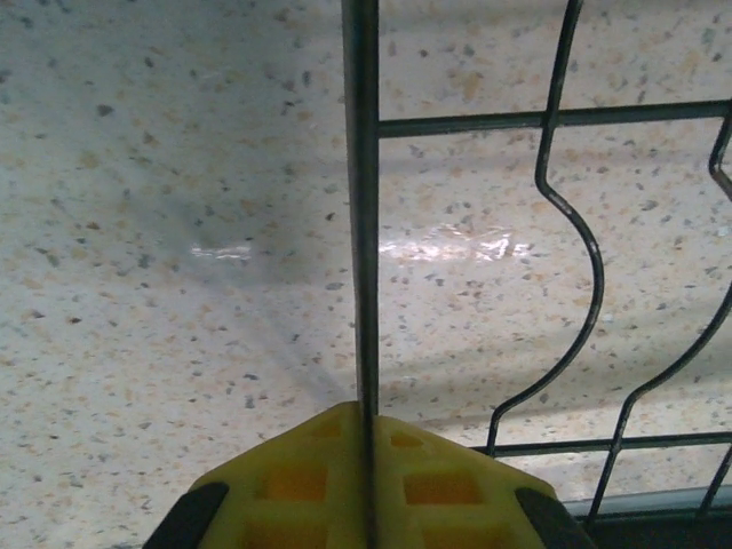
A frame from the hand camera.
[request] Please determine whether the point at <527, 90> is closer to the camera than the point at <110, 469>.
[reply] yes
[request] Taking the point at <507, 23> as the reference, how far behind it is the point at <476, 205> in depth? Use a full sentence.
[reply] The front-to-back separation from the point at <507, 23> back to the point at <476, 205> is 0.02 metres.
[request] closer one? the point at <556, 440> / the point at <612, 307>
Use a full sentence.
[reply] Measured from the camera, the closer of the point at <556, 440> and the point at <612, 307> is the point at <612, 307>.
